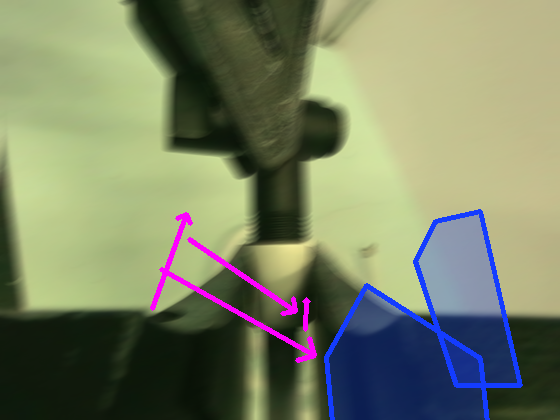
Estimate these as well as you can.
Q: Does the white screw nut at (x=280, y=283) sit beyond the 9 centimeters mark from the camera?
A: Yes.
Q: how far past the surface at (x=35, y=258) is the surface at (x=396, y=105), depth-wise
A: Approximately 46.7 centimeters.
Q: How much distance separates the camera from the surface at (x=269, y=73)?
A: Approximately 11.2 centimeters.
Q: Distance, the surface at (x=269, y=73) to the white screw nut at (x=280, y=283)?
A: Approximately 7.1 centimeters.
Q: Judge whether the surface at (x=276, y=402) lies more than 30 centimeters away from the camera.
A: No.
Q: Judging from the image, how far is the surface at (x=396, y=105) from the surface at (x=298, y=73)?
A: Approximately 72.3 centimeters.
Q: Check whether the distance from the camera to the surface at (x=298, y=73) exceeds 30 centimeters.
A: No.
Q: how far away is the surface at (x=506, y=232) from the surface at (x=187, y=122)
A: Approximately 68.1 centimeters.
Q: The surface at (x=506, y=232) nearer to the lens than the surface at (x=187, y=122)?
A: No.
